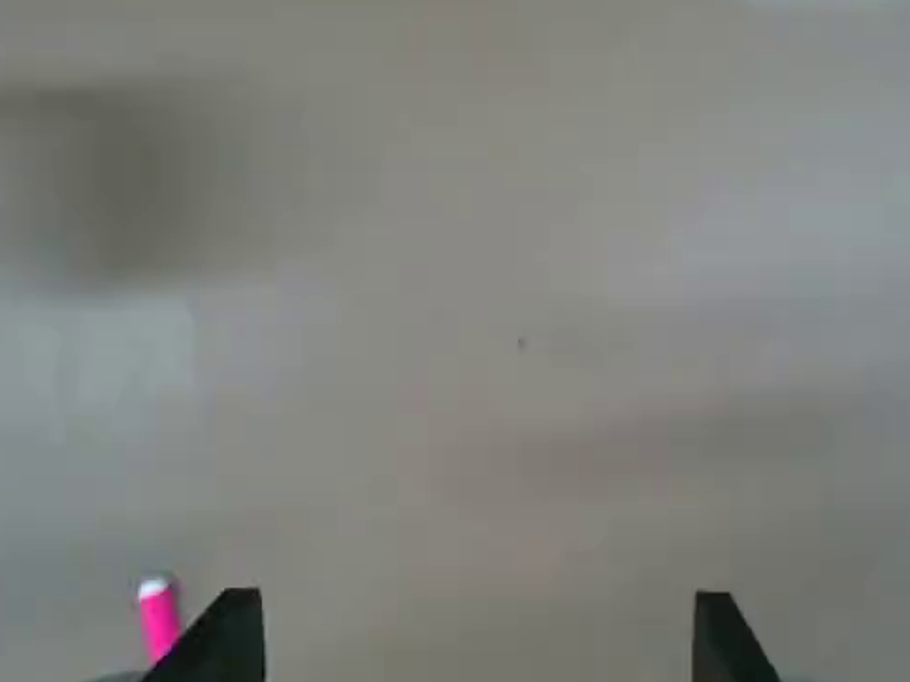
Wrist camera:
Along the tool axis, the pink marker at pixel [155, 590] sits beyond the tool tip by 0.243m.
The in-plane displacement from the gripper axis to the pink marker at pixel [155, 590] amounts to 0.205m to the left and 0.110m down.
